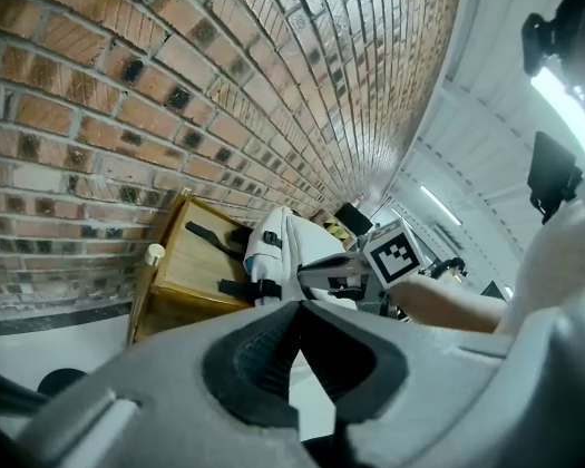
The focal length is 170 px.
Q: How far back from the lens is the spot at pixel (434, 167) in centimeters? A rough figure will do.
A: The estimated depth of the spot at pixel (434, 167) from the camera is 257 cm.
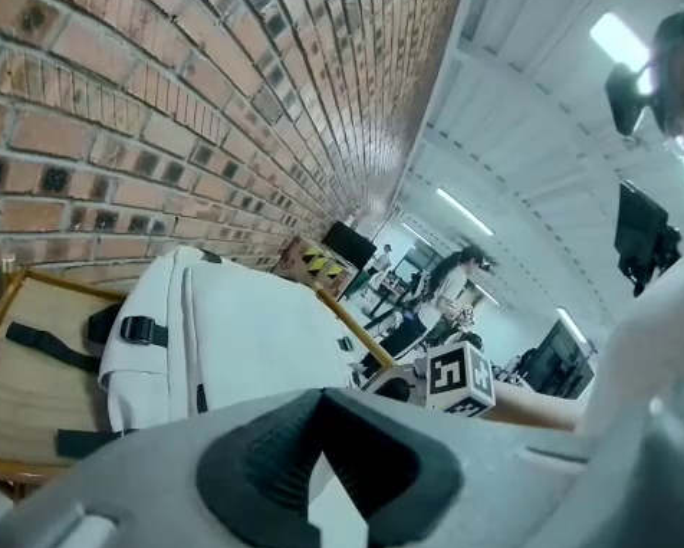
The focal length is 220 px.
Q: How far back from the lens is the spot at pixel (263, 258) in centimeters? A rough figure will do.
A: The estimated depth of the spot at pixel (263, 258) from the camera is 103 cm.
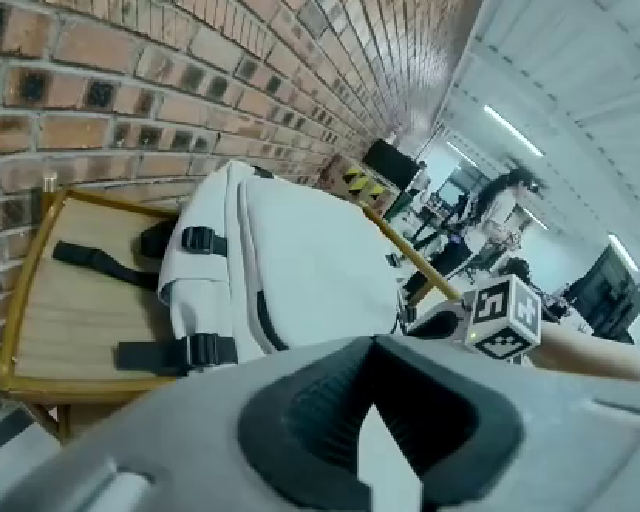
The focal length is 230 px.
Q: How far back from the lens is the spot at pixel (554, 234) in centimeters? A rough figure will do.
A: The estimated depth of the spot at pixel (554, 234) from the camera is 310 cm.
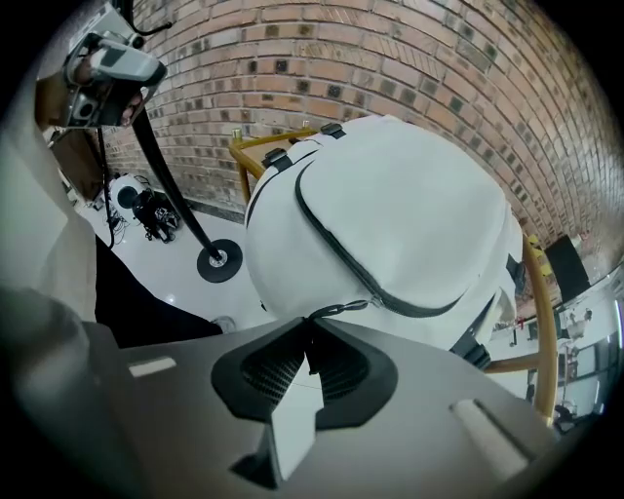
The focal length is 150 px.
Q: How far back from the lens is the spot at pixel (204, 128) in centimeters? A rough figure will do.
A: The estimated depth of the spot at pixel (204, 128) from the camera is 46 cm.
